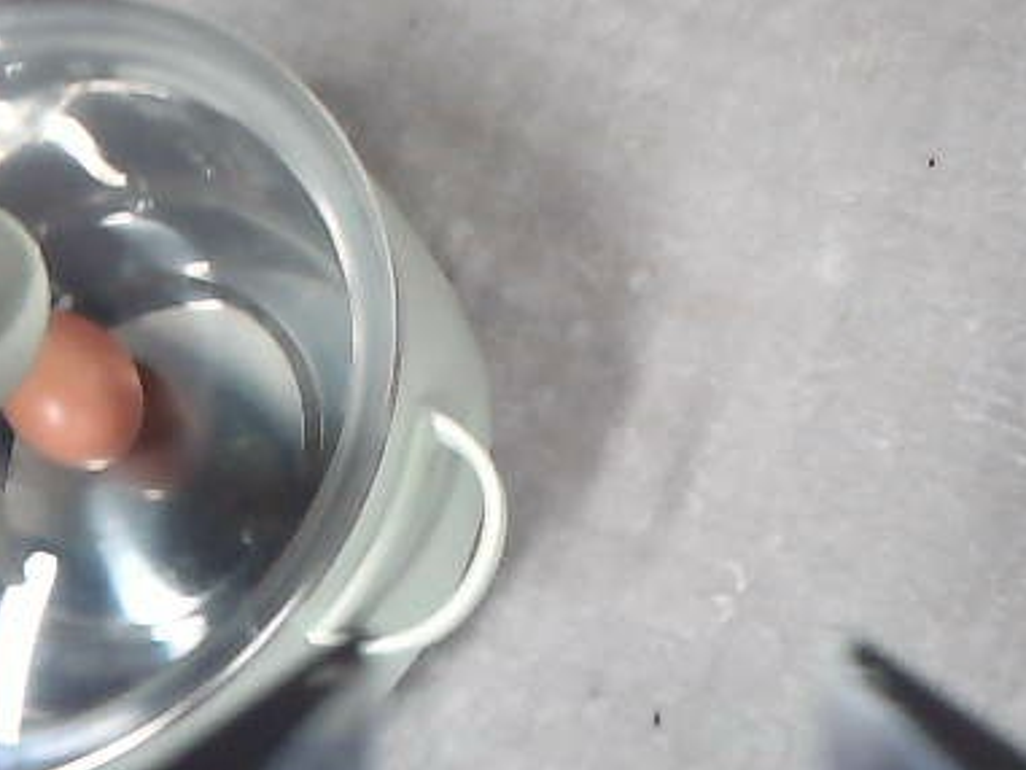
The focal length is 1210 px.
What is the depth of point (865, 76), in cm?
48.4
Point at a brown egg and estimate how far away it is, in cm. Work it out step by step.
Location: (76, 397)
Endpoints: (52, 461), (115, 339)
Span in the image = sqrt((115 - 52)**2 + (461 - 339)**2) = 137 px
Real span ~ 4.4 cm
Depth = focal length * real span / span in the image = 1210 * 4.4 / 137 = 38.9 cm
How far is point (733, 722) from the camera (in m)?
0.42
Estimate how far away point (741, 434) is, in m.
0.45
